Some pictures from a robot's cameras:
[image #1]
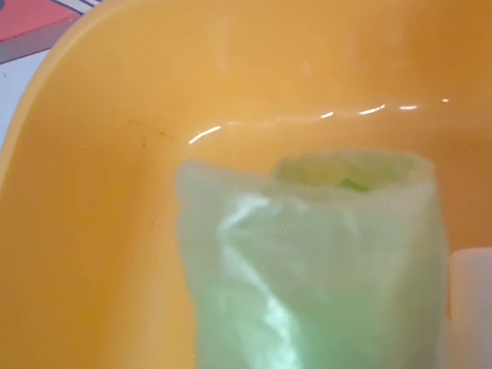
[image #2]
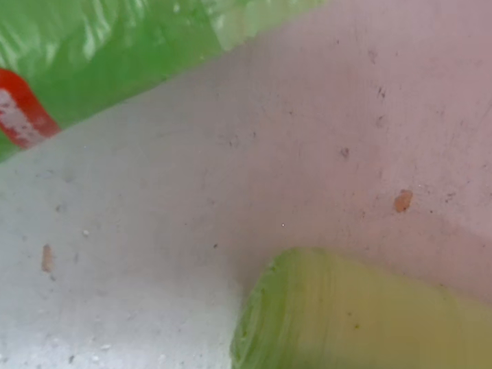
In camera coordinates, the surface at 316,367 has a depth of 11.2 centimetres.
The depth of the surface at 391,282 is 12.2 centimetres.
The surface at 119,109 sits 14.0 centimetres from the camera.
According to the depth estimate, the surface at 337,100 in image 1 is 18.2 centimetres from the camera.
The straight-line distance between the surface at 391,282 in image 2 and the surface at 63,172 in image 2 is 9.6 centimetres.
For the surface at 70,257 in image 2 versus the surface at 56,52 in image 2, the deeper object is the surface at 70,257 in image 2.
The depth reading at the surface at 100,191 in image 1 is 22.3 centimetres.
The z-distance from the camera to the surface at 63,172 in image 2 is 14.0 centimetres.
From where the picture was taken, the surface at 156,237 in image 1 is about 22.9 centimetres away.
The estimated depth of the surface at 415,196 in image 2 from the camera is 15.5 centimetres.
